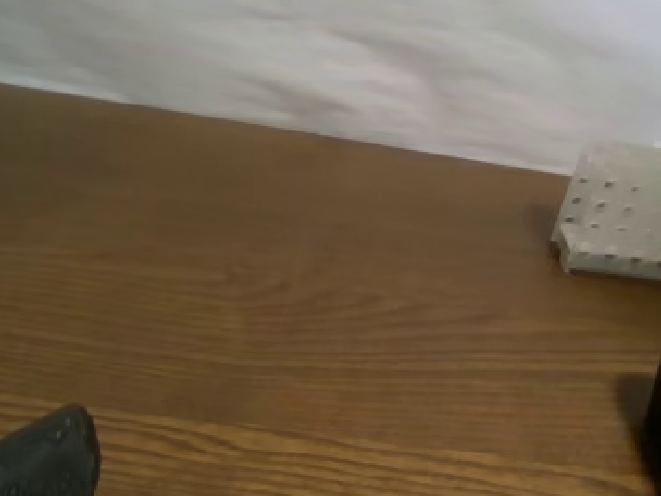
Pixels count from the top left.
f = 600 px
Relative to the camera, the spot at pixel (261, 313) sits at a depth of 15.3 in.
The spot at pixel (36, 245) is at a depth of 16.7 in.
From the lens, the spot at pixel (389, 469) is about 11.9 in away.
The spot at pixel (430, 108) is at a depth of 23.8 in.
